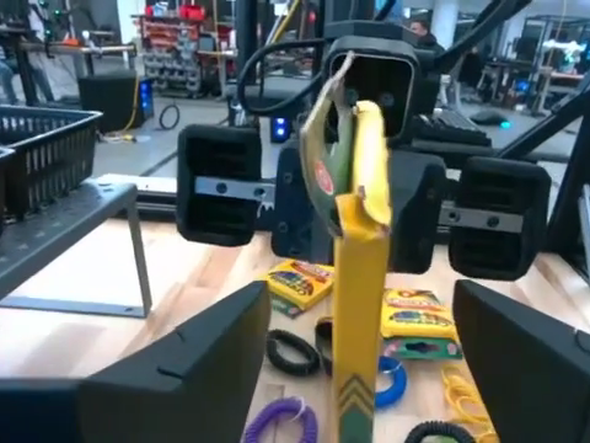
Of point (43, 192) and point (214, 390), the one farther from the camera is point (43, 192).
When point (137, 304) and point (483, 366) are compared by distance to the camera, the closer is point (483, 366).
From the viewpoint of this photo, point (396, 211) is 0.17 metres away.
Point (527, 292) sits 0.46 metres from the camera.
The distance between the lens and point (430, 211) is 0.18 metres.
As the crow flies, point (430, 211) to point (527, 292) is 0.37 metres.
